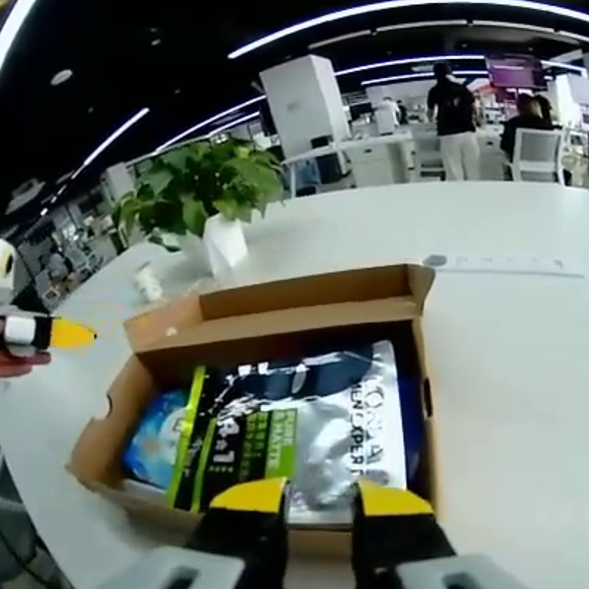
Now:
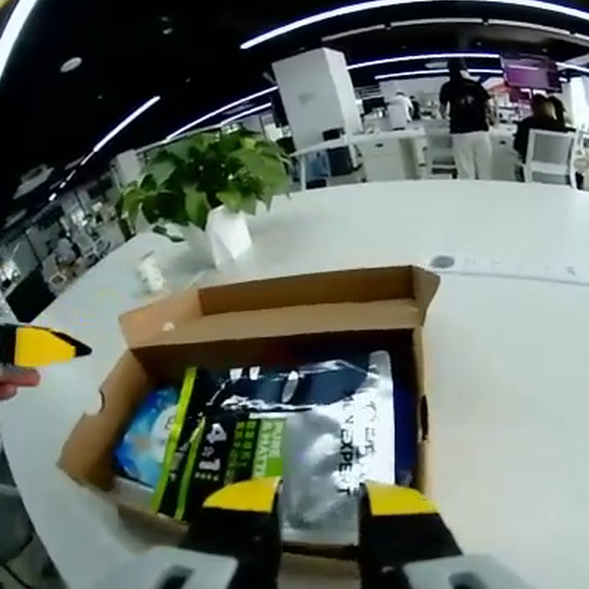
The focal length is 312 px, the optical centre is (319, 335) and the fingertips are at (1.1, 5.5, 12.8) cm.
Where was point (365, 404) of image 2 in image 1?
[372, 390]
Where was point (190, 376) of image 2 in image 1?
[200, 374]
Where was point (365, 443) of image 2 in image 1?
[375, 426]
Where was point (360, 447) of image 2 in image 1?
[369, 430]
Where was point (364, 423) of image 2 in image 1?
[372, 408]
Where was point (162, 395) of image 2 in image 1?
[168, 398]
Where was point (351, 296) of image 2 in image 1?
[350, 296]
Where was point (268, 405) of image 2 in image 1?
[278, 397]
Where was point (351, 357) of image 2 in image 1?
[355, 348]
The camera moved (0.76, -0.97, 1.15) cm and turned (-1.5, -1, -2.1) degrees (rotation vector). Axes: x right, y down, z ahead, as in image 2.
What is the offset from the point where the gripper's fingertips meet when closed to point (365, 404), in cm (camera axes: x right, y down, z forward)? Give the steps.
In image 1: (372, 390)
Lens distortion: small
Corrected for the turn = (372, 390) rotated by (1.5, 1, 2.1) degrees = (375, 384)
Parallax in y = 384 - 404 = -20 px
Pixels from centre = 384 - 335 = 49 px
Depth = (focal length · move down - pixels from centre · move ahead) / parallax = (312 · (-0.97) - 49 · 1.15) / (-20) = (-302.64 - 56.35) / (-20) = -358.99 / (-20) = 17.9 cm
Right of the camera = (x - centre x) · depth / focal length = (365 - 319) · 17.9 / 312 = 2.6 cm
Down from the camera = (y - centre y) · depth / focal length = (404 - 335) · 17.9 / 312 = 4.0 cm
Offset = (right, down, depth) - fingertips = (2.6, 4.0, 17.9) - (1.1, 5.5, 12.8) = (1.5, -1.5, 5.1) cm
Would the fingertips close on that exact spot? no
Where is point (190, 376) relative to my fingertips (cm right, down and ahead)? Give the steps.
In image 1: (200, 374)
Lens distortion: too large to triangulate
Depth ≈ 23.2 cm
Right of the camera ≈ -10.3 cm
Down from the camera ≈ 3.2 cm
Offset = (right, down, depth) - fingertips = (-10.3, 3.2, 23.2) - (1.1, 5.5, 12.8) = (-11.4, -2.3, 10.4) cm
Would the fingertips close on that exact spot? no
